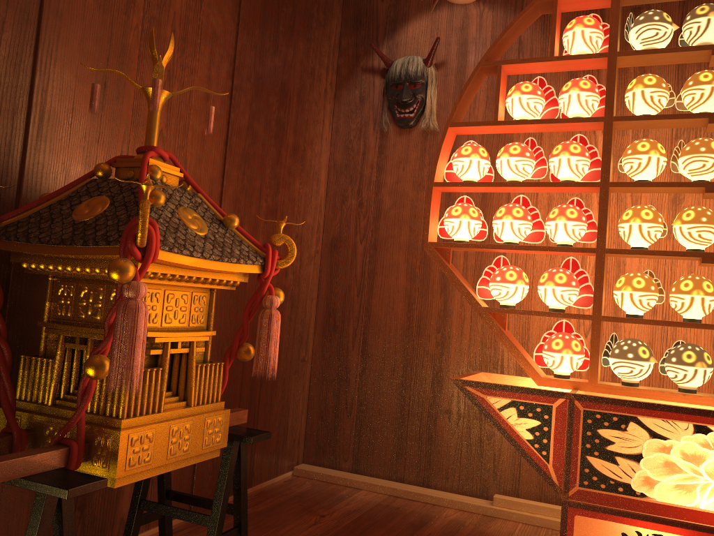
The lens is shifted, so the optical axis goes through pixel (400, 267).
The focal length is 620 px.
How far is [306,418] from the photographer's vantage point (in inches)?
121

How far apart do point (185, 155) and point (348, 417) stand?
58.0 inches

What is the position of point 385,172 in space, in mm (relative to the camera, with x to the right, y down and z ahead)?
(-73, -471, 3025)

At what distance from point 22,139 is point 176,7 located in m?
0.77

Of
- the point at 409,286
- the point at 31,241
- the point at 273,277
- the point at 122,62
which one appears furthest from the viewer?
the point at 409,286

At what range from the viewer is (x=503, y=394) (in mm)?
1971

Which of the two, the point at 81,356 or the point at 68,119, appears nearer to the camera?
the point at 81,356

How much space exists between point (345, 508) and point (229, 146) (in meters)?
1.53

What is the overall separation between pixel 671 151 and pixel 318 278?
1.72 m

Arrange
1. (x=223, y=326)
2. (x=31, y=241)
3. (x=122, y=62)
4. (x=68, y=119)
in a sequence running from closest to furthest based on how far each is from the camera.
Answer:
(x=31, y=241), (x=68, y=119), (x=122, y=62), (x=223, y=326)

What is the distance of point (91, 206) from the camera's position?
1458 millimetres

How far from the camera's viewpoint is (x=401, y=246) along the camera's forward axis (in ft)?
9.71

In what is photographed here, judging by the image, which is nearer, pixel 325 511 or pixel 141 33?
pixel 141 33

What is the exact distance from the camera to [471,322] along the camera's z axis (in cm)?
280

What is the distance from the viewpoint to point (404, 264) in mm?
2945

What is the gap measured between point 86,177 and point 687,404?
1953 millimetres

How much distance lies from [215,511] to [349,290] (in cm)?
146

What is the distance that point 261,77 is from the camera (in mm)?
2570

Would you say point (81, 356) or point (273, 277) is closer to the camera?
point (81, 356)

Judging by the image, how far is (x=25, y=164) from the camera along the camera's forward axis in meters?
1.61

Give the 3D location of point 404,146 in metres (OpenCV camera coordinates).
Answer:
(0.02, -0.59, 3.00)

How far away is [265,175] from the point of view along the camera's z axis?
263 centimetres

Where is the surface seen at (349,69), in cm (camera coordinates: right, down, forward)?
(-26, -101, 315)
